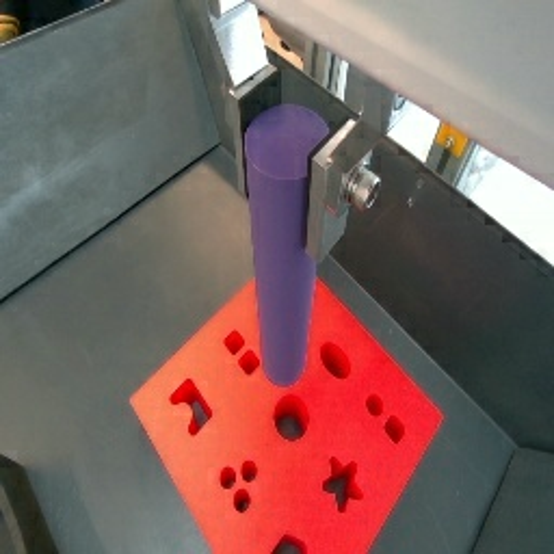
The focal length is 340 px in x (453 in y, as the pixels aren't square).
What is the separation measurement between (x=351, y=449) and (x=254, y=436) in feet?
0.314

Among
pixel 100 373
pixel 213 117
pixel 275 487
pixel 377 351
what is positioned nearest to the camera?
pixel 275 487

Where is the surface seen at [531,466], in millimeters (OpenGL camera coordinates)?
(273, -149, -351)

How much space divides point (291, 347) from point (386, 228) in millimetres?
248

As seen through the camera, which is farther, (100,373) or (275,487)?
(100,373)

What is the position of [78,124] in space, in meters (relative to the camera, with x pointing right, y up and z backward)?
(-0.271, 0.162, -0.474)

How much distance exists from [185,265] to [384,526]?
0.342 metres

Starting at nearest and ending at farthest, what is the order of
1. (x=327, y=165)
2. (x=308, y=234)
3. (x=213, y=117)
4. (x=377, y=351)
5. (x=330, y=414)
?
(x=327, y=165) < (x=308, y=234) < (x=330, y=414) < (x=377, y=351) < (x=213, y=117)

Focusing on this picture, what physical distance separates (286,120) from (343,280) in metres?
0.361

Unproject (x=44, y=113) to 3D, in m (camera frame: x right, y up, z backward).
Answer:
(-0.306, 0.165, -0.451)

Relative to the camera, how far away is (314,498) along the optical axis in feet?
1.012

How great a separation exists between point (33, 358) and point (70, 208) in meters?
0.161

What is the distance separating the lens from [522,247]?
0.292m

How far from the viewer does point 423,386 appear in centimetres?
41.3

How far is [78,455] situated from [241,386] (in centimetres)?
18.7

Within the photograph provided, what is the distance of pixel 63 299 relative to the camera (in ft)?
1.458

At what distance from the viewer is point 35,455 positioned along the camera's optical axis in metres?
0.360

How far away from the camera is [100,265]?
0.471 m

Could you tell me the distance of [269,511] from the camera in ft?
0.990

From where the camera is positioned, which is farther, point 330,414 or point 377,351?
point 377,351

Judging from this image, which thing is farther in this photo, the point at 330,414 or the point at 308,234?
the point at 330,414

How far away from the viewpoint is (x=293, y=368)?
21.3cm

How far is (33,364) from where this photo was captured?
404 mm
